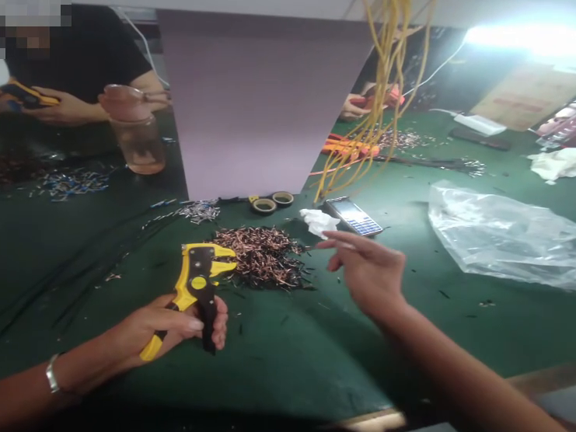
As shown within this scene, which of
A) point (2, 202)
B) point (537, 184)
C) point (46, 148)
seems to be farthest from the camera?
point (537, 184)

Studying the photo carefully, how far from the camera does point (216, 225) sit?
43.6 cm

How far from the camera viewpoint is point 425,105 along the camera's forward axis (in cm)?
274.3

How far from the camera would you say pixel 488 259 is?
1.684 feet

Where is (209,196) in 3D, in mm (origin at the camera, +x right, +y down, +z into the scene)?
(-155, -50, 470)

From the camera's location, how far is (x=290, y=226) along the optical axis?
0.474 meters

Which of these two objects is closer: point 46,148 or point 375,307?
point 375,307

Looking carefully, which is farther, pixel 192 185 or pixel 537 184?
pixel 537 184

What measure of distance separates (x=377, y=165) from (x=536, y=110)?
61.2 cm

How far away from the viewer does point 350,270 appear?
0.930ft

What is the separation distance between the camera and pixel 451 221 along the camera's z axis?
575 mm

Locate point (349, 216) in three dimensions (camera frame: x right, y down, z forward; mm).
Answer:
(112, 4, 509)

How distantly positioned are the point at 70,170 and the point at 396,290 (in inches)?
25.88

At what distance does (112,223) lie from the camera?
38.9 centimetres

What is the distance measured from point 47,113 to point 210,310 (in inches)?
27.25

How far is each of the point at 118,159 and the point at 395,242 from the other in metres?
0.635

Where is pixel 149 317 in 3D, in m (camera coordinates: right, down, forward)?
(-0.135, 0.130, 0.206)

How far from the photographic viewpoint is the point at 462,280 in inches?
18.38

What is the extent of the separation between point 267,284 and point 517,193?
2.342 ft

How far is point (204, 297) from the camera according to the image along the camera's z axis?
26.2cm

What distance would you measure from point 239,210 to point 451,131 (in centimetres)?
82.7

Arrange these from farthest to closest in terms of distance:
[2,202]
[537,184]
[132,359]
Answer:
[537,184], [2,202], [132,359]

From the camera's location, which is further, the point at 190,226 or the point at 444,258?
the point at 444,258
